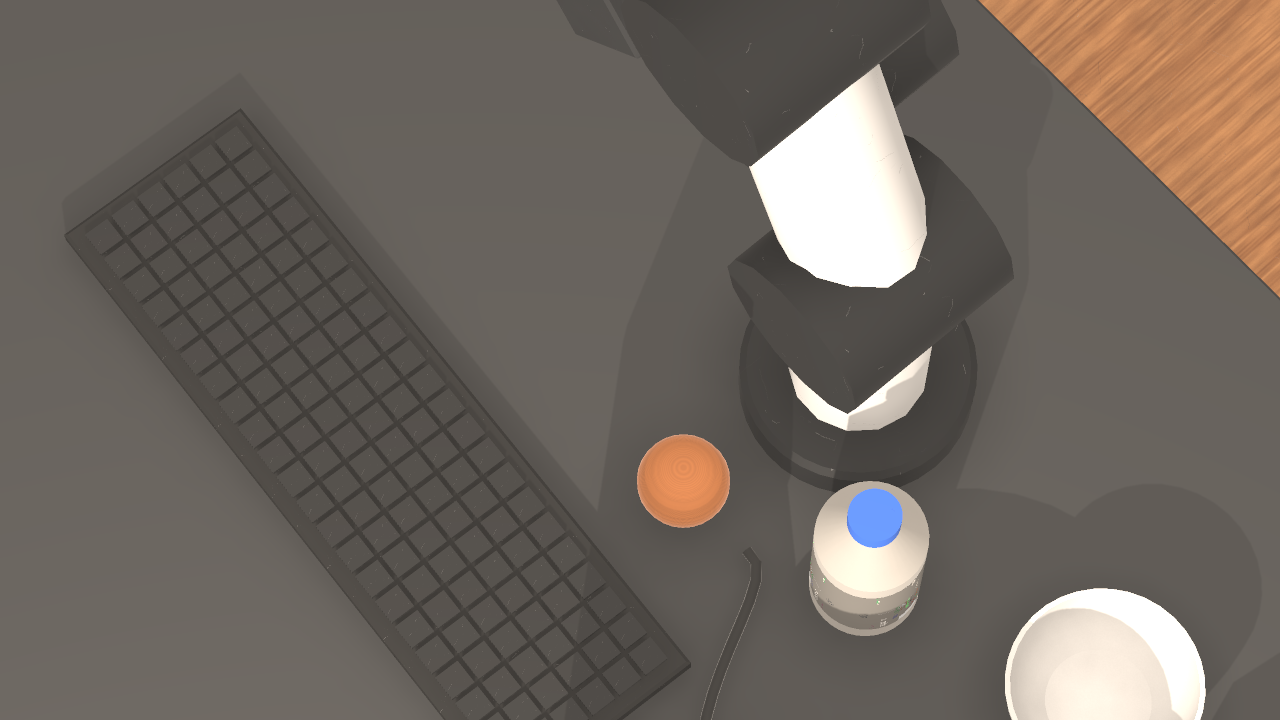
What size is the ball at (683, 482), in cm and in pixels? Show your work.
Real span ≈ 5.3 cm
Opposite edges: (683, 434), (683, 527)
Span in the image = 527 - 434 = 93 px
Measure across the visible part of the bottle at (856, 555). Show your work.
Real span ≈ 6.2 cm
Opposite edges: (812, 547), (923, 569)
Span in the image = √((923 - 812)² + (569 - 547)²) = 113 px
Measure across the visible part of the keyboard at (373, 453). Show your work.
Real span ≈ 13.0 cm
Opposite edges: (289, 522), (462, 382)
Span in the image = √((462 - 289)² + (522 - 382)²) = 223 px
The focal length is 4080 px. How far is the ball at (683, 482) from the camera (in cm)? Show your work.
Distance from the camera = focal length × real span / span in the image = 4080 × 5.3 / 93 = 232.5 cm
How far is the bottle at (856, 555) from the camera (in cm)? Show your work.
Distance from the camera = focal length × real span / span in the image = 4080 × 6.2 / 113 = 223.9 cm
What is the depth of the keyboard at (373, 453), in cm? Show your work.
Distance from the camera = focal length × real span / span in the image = 4080 × 13.0 / 223 = 237.8 cm
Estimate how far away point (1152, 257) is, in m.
2.415
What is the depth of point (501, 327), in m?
2.405
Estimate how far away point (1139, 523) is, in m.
2.364
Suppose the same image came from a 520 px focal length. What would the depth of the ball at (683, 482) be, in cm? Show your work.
Distance from the camera = focal length × real span / span in the image = 520 × 5.3 / 93 = 29.6 cm
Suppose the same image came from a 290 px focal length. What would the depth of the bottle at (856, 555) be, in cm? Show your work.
Distance from the camera = focal length × real span / span in the image = 290 × 6.2 / 113 = 15.9 cm
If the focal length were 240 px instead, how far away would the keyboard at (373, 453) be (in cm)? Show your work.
Distance from the camera = focal length × real span / span in the image = 240 × 13.0 / 223 = 14.0 cm
